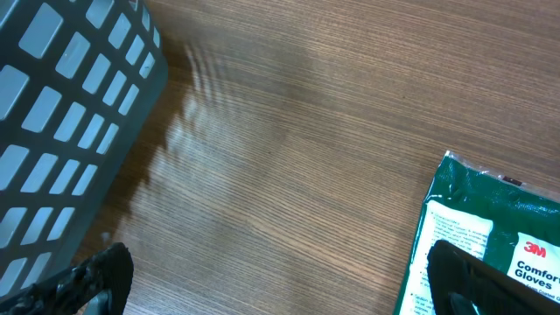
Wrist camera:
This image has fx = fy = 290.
For the tool tip to get to the grey basket @ [84, 65], move it 5.0in to the left, 1.8in up and 4.6in forward.
The distance separating the packet @ [488, 213] from the fingertips is 8.8in.
